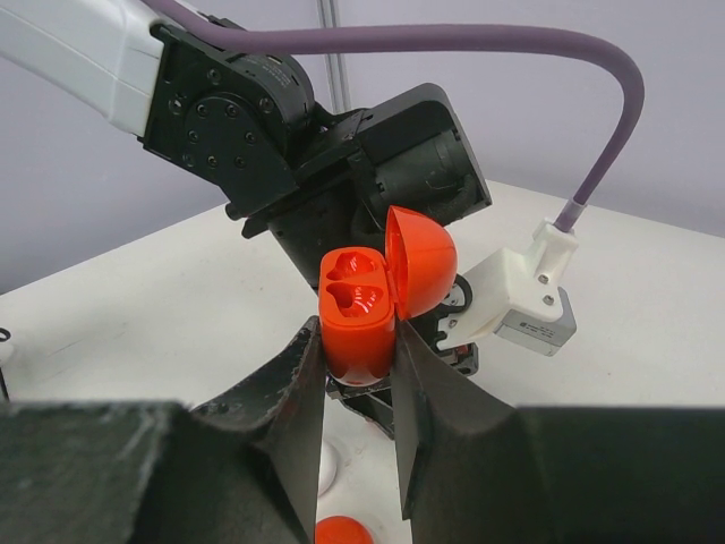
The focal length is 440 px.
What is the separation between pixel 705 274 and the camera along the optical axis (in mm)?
468

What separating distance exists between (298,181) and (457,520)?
0.573 ft

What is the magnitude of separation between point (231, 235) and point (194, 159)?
1.576ft

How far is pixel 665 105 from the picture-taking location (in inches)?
20.82

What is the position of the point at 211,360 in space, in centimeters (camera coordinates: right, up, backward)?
(-15.5, -8.7, -44.4)

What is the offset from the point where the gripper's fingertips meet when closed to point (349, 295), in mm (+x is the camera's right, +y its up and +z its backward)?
(-3, 12, 24)

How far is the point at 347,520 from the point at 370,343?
218 millimetres

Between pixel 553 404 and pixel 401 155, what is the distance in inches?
9.99

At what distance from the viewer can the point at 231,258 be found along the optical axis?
612mm

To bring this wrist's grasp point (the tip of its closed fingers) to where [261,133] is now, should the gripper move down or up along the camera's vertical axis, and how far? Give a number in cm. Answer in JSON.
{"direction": "up", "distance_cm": 8.0}

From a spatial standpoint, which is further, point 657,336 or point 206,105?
point 657,336

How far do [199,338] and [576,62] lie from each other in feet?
1.930

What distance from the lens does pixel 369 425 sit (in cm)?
35.9

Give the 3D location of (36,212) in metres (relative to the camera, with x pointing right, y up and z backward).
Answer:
(-0.506, 0.097, -0.674)

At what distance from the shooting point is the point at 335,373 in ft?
0.397

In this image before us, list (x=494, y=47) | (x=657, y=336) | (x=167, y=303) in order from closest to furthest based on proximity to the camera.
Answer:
(x=494, y=47), (x=657, y=336), (x=167, y=303)

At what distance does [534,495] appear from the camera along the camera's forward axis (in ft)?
0.121

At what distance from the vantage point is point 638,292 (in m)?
0.456

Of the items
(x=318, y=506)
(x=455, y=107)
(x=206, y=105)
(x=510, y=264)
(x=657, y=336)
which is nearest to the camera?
(x=206, y=105)

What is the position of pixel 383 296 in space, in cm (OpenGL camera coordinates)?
(0.5, -0.6, -12.0)

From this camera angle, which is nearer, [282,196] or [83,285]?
[282,196]

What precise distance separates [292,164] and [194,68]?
58mm

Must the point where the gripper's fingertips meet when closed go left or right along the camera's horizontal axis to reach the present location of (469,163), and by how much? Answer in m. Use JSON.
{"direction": "right", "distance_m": 0.051}

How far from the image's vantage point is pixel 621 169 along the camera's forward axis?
0.600m

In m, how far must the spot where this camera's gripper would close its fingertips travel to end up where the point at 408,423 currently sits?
0.059

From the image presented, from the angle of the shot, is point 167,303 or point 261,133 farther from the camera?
point 167,303

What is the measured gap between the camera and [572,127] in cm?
62.3
